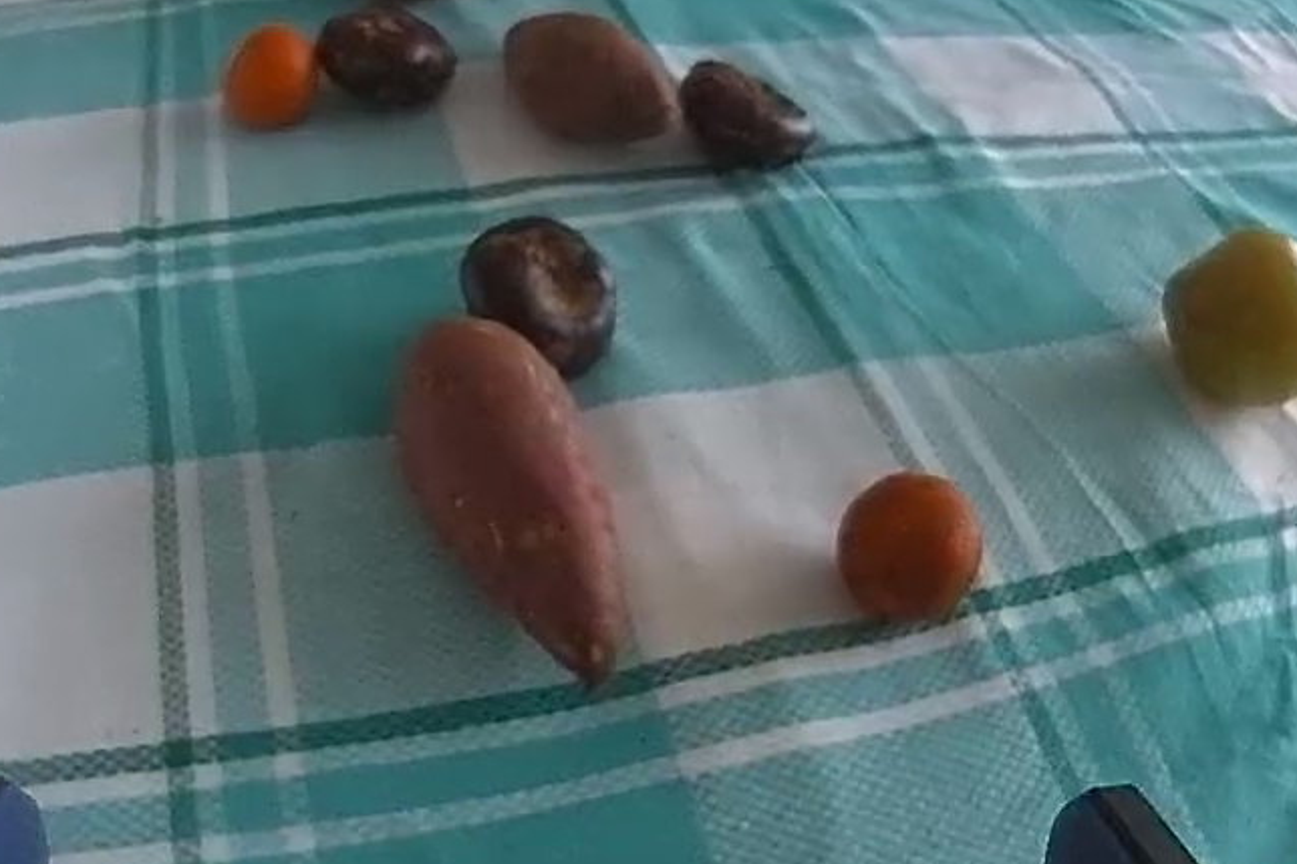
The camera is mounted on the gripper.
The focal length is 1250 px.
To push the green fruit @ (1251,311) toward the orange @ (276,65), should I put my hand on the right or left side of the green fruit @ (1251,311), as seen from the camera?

right

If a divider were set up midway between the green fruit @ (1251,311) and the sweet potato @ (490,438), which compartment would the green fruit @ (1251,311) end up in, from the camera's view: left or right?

right

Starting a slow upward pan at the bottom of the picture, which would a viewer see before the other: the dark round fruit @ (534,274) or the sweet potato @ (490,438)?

the sweet potato

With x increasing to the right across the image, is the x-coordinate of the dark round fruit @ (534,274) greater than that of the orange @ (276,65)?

yes

